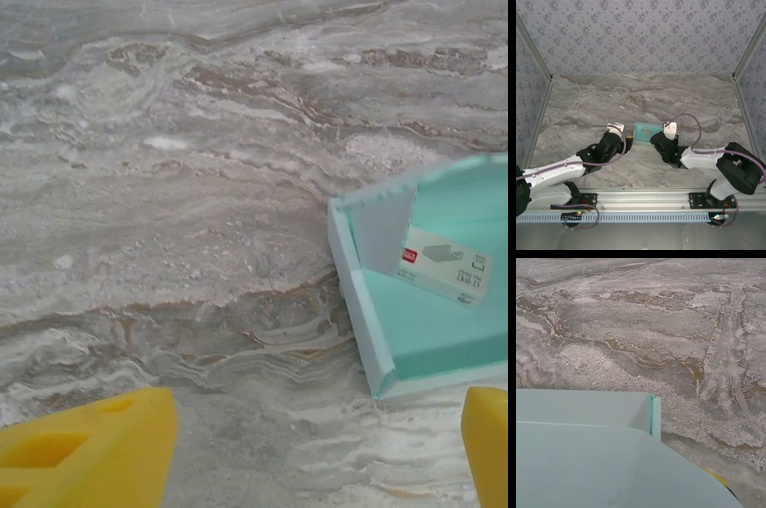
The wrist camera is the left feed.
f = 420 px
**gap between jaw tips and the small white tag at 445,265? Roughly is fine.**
About 172 millimetres

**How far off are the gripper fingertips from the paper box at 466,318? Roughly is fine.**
About 174 millimetres

